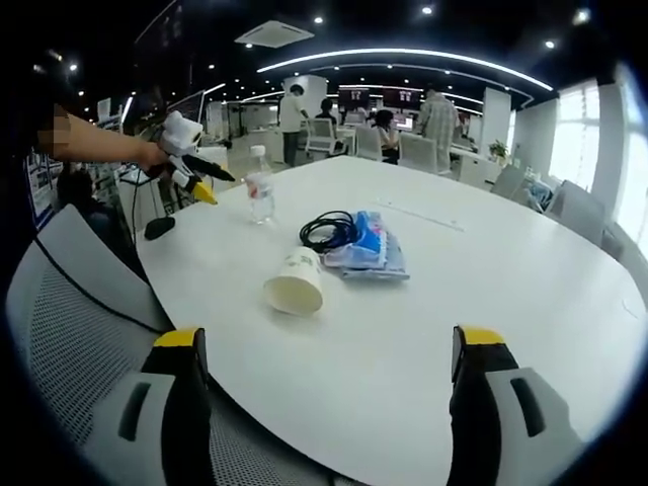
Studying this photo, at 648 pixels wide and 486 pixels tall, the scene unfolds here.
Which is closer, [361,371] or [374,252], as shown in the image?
[361,371]

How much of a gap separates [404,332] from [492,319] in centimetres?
16.0

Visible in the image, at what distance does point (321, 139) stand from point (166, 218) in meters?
2.969

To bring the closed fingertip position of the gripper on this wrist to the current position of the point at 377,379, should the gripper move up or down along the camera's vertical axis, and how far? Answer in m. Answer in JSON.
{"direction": "down", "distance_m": 0.098}

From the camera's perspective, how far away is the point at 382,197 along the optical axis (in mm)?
648

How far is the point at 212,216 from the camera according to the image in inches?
20.46

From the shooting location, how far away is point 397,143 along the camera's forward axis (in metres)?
2.352

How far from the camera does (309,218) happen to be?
517 millimetres

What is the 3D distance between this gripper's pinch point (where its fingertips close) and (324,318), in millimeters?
152

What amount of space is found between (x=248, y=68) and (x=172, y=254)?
6383mm

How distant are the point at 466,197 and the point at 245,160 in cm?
485.2

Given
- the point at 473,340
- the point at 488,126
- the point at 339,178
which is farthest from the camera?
the point at 488,126

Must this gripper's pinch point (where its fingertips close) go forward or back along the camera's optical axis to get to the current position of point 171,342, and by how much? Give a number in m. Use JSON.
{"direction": "back", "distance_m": 0.055}

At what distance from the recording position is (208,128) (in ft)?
15.236

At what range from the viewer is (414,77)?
417.1 centimetres

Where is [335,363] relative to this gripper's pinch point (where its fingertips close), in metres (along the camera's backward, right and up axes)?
(-0.085, -0.003, -0.086)

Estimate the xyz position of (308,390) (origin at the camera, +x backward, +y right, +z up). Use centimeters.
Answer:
(-18.3, -2.1, -15.9)

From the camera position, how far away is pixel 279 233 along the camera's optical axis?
0.452 meters

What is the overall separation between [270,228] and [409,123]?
3210 millimetres

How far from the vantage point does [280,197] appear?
2.049ft

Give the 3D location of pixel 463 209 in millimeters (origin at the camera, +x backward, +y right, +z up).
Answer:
(-617, 457, 102)

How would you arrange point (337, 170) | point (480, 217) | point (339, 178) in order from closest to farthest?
point (480, 217) < point (339, 178) < point (337, 170)

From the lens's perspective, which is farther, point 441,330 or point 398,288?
point 398,288

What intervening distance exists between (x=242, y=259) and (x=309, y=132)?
3.197 meters

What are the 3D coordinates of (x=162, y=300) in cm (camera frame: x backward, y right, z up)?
(-26.4, -27.3, -10.1)

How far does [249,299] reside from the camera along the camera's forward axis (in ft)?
0.956
